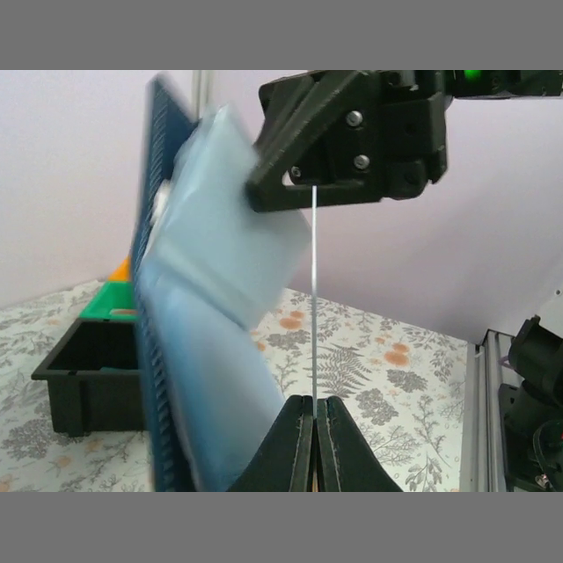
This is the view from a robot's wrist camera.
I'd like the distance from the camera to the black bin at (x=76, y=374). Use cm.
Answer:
About 37.8cm.
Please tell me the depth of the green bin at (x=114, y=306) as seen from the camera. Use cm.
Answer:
About 58.9cm.
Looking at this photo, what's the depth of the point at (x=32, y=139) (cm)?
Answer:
About 60.4cm.
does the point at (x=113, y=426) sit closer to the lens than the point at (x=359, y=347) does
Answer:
Yes.
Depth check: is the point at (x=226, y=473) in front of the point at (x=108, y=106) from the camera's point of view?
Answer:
Yes.
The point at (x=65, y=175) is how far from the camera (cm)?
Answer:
About 66.9cm.
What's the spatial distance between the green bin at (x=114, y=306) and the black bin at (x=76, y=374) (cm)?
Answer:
About 22.4cm.
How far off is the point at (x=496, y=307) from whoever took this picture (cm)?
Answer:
About 72.8cm.
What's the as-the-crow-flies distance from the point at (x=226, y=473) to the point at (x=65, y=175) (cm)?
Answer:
About 70.4cm.
